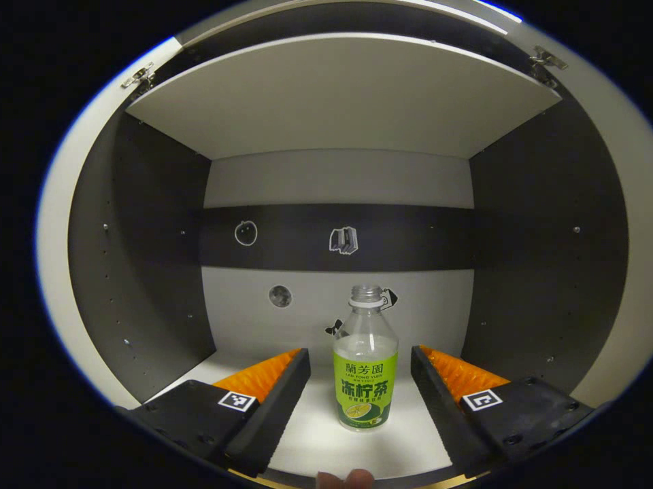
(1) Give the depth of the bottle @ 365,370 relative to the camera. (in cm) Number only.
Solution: 15.5
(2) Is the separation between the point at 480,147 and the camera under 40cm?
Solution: yes
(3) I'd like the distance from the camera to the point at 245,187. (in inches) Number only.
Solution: 13.5
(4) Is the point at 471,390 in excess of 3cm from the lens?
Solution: yes
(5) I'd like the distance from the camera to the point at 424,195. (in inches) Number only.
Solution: 12.6
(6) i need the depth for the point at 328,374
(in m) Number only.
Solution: 0.325
